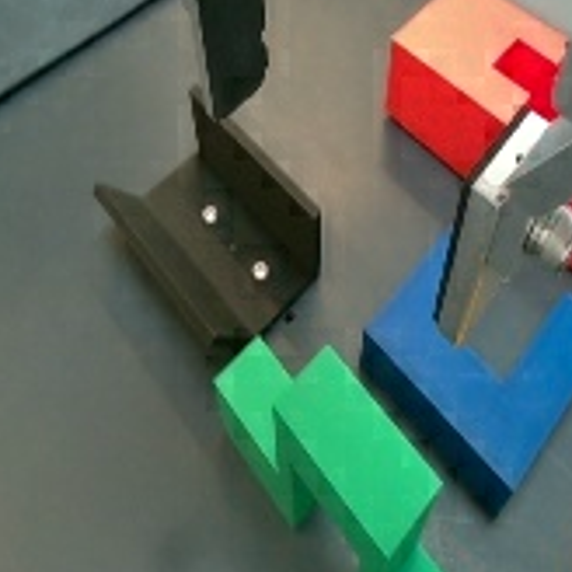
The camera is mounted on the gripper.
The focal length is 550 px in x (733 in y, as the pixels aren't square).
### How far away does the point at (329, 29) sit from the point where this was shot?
47.2cm

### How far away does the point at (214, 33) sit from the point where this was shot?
15.9cm

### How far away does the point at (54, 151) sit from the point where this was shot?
41.7cm

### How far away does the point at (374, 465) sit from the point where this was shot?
19.7cm

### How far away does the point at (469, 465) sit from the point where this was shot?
28.1cm

